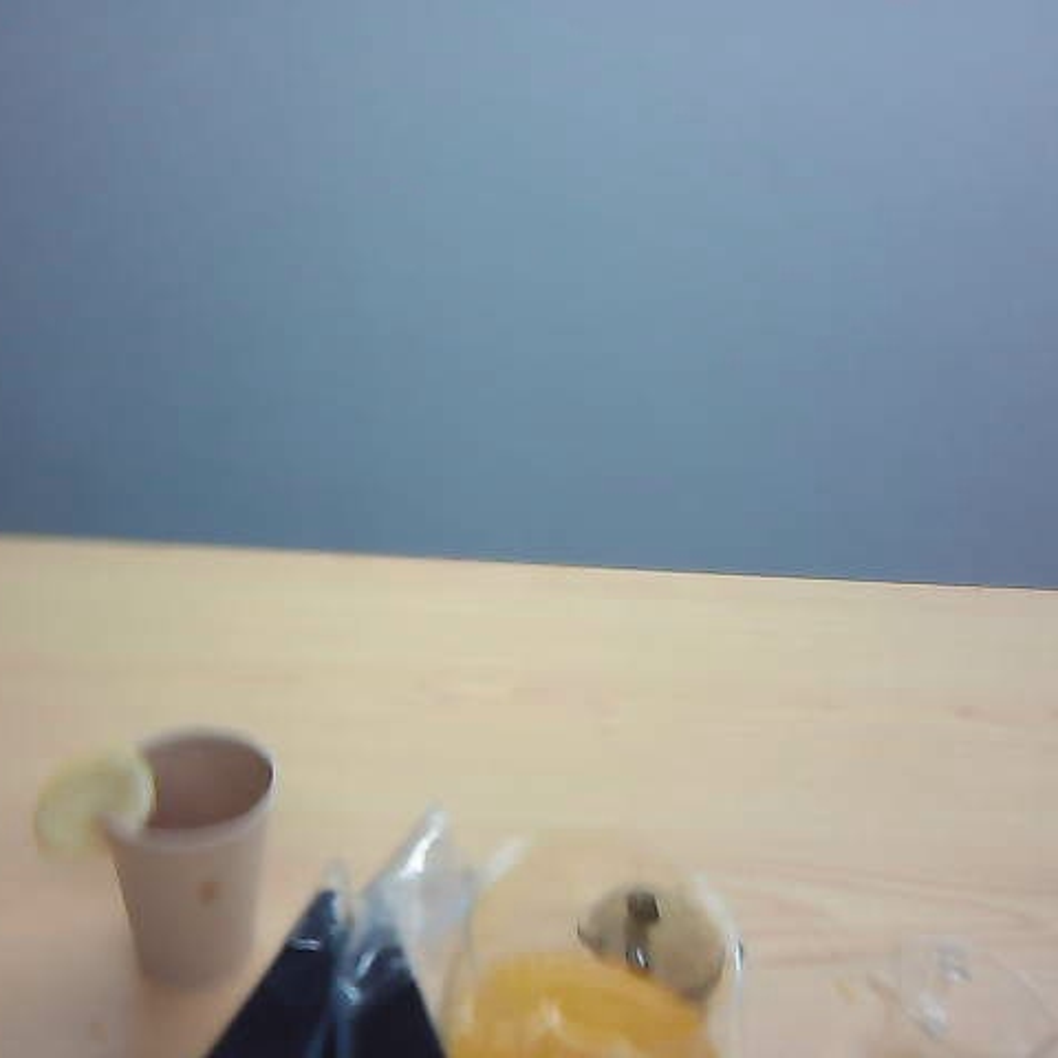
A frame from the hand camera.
Looking at this picture, how long is the beige paper cup near (x=195, y=849), in mm? Answer: 109
Jaw opening for the beige paper cup near (x=195, y=849), in mm? Answer: 63
What is the depth value of the goblet near (x=591, y=979), in mm? Answer: 279
